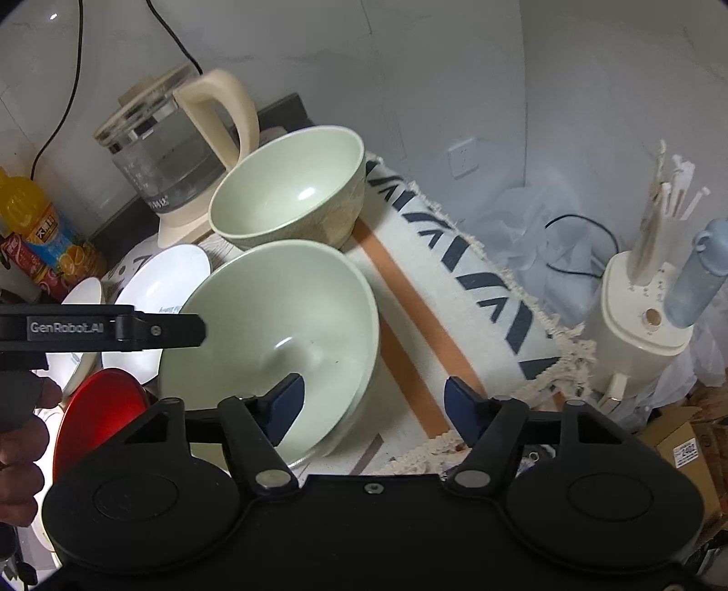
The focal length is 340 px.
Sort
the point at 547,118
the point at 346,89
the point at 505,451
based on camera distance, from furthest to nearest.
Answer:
the point at 547,118, the point at 346,89, the point at 505,451

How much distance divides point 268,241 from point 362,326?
0.340 ft

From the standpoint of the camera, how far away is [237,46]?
372mm

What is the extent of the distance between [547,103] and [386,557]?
88.2 centimetres

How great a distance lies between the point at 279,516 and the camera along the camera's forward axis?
0.047m

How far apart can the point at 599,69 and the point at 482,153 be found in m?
0.374

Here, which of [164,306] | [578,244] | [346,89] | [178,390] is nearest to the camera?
[178,390]

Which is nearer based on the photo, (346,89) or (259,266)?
(259,266)

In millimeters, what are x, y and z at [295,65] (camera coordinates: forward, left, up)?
(439, 129, 381)

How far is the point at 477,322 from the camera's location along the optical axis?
22.8 cm

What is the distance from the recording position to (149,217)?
1.469 feet

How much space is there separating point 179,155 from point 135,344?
0.916 feet

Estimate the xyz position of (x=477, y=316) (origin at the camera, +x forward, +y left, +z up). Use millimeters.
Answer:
(230, -72, -10)

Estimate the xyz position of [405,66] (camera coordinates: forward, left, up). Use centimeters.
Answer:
(51.8, -5.5, 43.8)

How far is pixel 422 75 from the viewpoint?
1.790ft

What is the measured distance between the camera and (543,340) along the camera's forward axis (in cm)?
21.3

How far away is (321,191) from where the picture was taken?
324 millimetres

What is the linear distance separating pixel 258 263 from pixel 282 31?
0.433 m

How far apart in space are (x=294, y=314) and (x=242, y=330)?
1.47 inches

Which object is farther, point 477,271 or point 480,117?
point 480,117

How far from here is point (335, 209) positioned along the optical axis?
0.243m

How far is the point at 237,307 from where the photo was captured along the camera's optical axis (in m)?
0.209

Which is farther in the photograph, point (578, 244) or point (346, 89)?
point (578, 244)
